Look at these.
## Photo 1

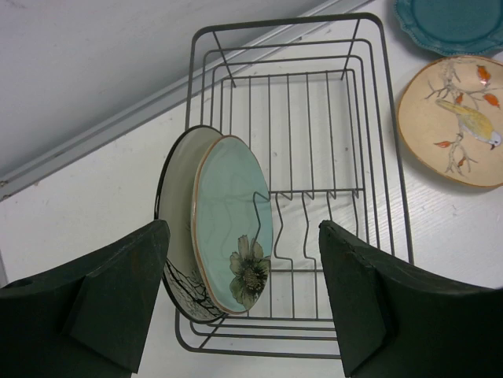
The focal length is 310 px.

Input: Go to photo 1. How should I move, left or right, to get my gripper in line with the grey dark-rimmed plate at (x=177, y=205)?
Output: left
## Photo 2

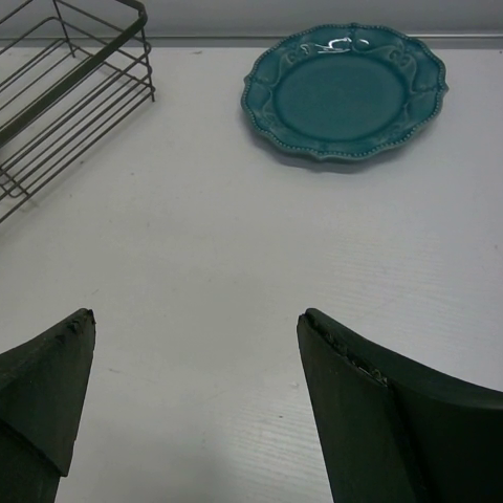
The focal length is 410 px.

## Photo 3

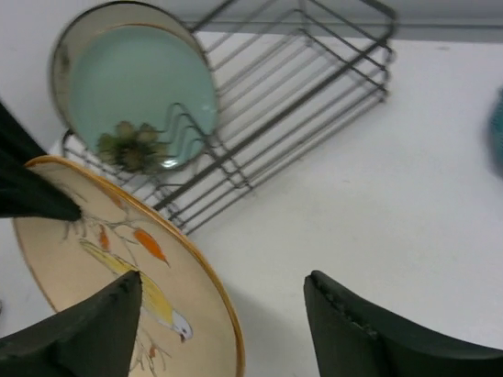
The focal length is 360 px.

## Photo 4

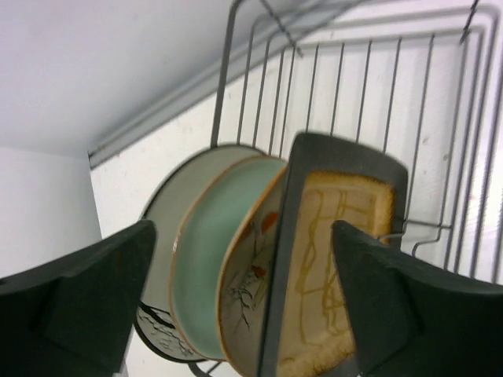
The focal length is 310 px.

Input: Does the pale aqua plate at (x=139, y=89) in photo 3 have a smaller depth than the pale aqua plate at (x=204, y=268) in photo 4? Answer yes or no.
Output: No.
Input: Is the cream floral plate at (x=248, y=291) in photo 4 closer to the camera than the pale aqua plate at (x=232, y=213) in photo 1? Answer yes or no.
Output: Yes.
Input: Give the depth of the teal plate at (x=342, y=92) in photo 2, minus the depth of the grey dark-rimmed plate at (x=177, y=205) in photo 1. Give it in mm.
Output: 175
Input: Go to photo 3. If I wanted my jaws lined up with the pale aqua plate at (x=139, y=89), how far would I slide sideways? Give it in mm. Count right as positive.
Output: -109
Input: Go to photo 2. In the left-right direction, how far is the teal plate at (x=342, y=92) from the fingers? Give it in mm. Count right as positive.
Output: 156
